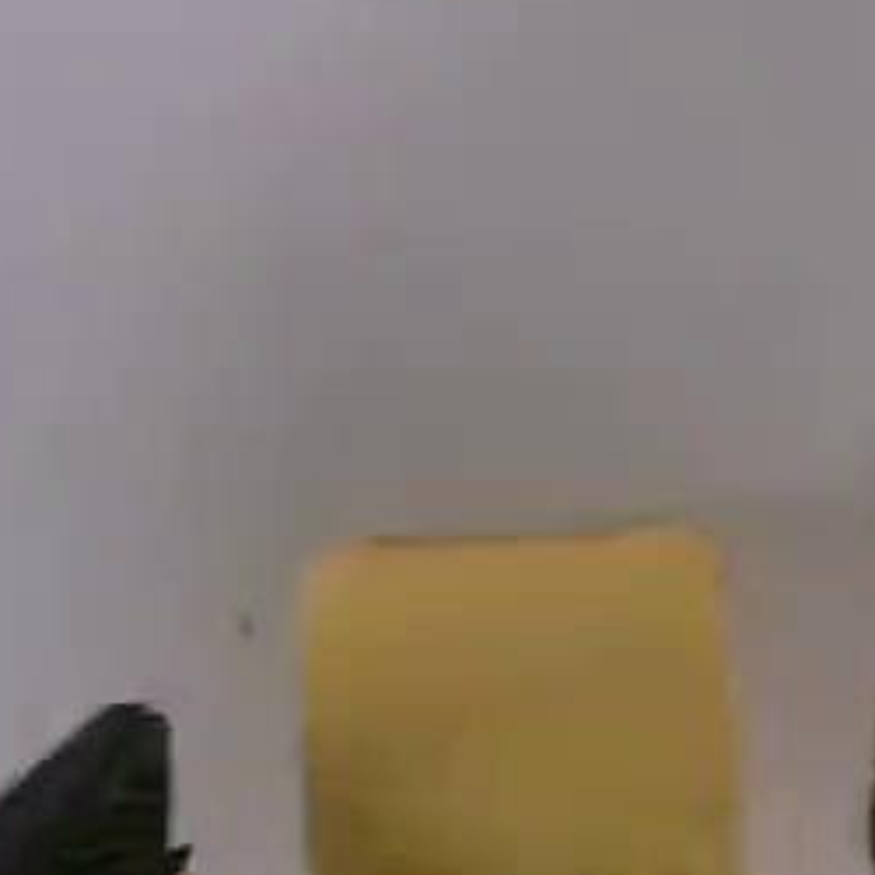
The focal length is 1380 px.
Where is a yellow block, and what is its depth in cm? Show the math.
Location: (523, 719)
Endpoints: (308, 826), (738, 809)
Apparent size = √((738 - 308)² + (826 - 809)²) = 430 px
True size ≈ 2.7 cm
Depth = focal length × true size / apparent size = 1380 × 2.7 / 430 = 8.7 cm
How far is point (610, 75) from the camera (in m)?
0.100
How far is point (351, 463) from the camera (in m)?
0.110
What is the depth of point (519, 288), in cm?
10.5
